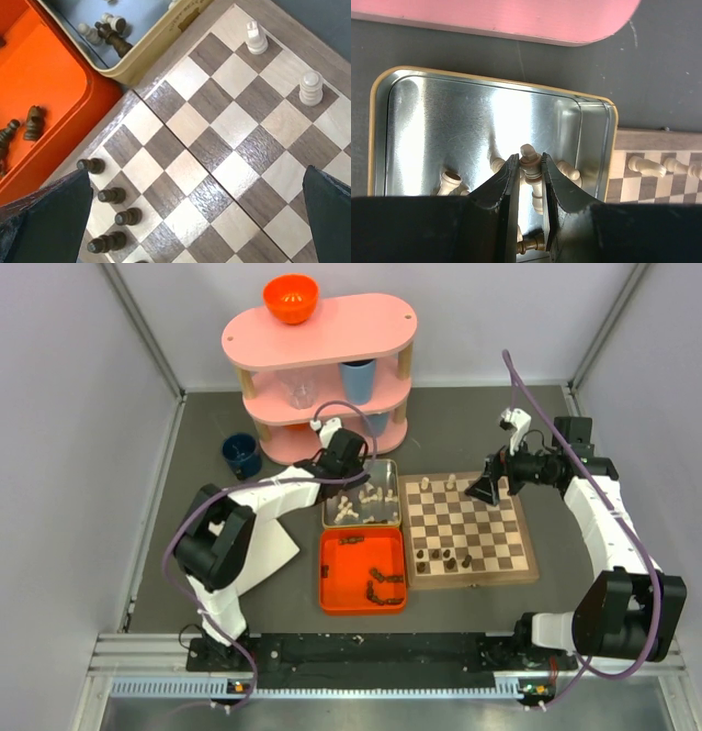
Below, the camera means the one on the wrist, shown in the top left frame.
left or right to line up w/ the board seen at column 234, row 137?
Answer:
It's right for the board seen at column 234, row 137.
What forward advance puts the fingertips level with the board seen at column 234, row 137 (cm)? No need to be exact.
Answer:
11 cm along the approach axis.
